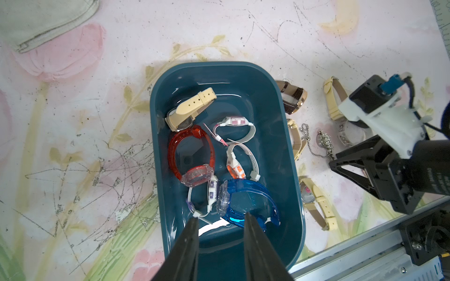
(1) Which way is the orange-and-white rubber-strap watch at column 233, row 165 from the gripper, left or right? Format: JSON
Solution: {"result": "right"}
(2) How far left or right of the fingertips is the cream watch at column 180, row 117? Report lengths in inches. Format: JSON Count right as positive.
Solution: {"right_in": -2.1}
(3) How far to go forward till I'm level with the orange-and-white rubber-strap watch at column 233, row 165? Report lengths in inches. Format: JSON
Solution: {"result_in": 4.5}
